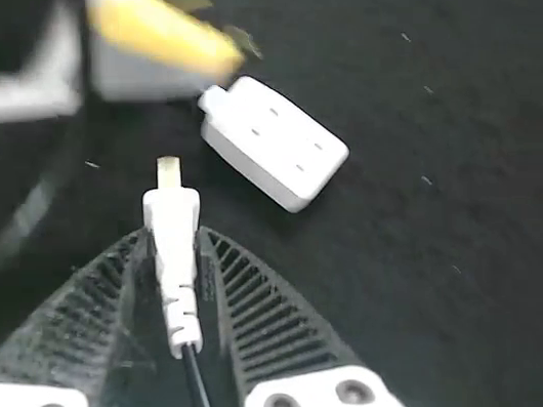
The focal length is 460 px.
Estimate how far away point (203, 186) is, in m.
0.18
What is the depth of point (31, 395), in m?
0.07
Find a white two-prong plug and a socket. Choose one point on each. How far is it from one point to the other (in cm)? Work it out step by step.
White two-prong plug: pixel (170, 207), depth ≈ 12.3 cm
Socket: pixel (277, 141), depth ≈ 16.7 cm
Difference in the image plane ≈ 4.0 cm
Depth difference = 16.7 − 12.3 = 4.4 cm
Straight-line distance = √(difference in the image plane² + depth difference²) = √(4.0² + 4.4²) = 5.9 cm
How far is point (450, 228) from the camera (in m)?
0.18
